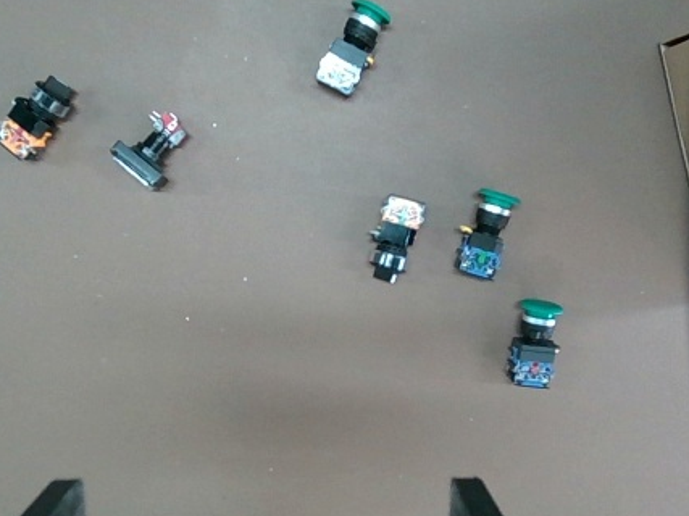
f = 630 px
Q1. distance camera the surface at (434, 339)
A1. About 60 centimetres from the camera.

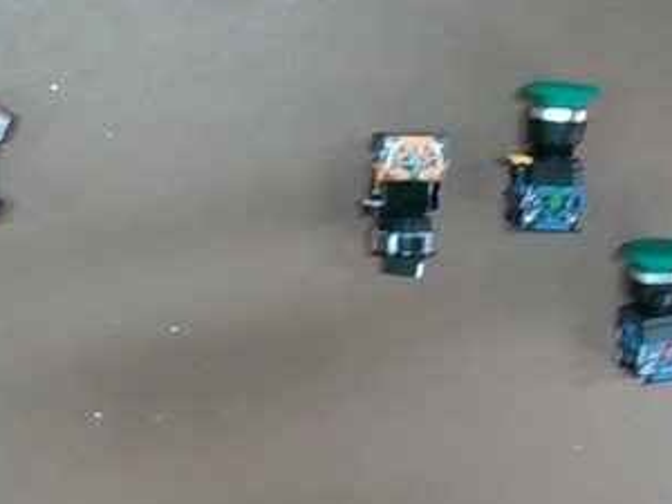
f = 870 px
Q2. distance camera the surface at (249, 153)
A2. About 47 centimetres from the camera.

